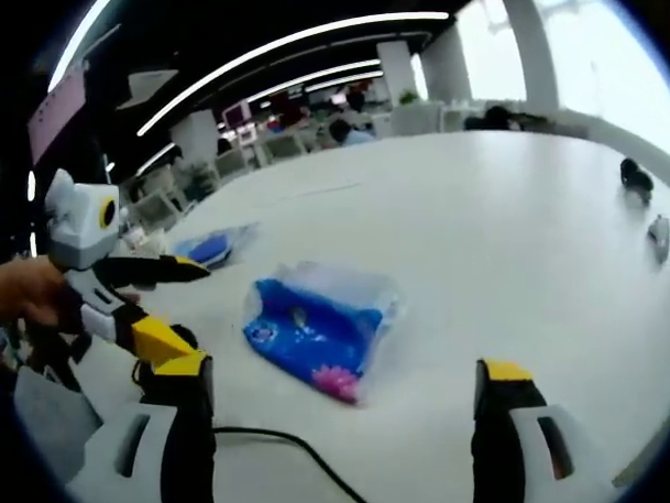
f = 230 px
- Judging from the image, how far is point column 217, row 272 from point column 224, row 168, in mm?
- Around 2794 millimeters.
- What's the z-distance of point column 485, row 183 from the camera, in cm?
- Close to 36.8 centimeters.
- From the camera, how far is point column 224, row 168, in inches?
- I'd say 103.1 inches.
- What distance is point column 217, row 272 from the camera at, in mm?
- The depth is 348 millimeters.
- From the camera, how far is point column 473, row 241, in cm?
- I'd estimate 24.7 centimeters.
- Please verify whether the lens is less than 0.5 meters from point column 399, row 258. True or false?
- true
